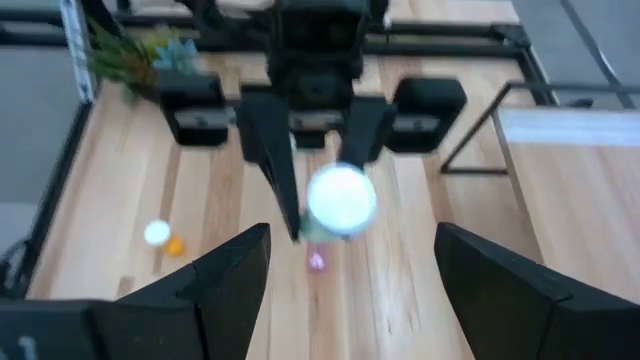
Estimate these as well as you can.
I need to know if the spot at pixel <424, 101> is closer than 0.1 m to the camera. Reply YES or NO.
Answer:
NO
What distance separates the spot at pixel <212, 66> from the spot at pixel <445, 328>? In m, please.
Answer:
0.519 m
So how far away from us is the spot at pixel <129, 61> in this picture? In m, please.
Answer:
0.411 m
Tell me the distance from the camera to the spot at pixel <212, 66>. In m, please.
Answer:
0.542 m
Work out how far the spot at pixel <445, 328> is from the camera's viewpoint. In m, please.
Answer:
0.381 m
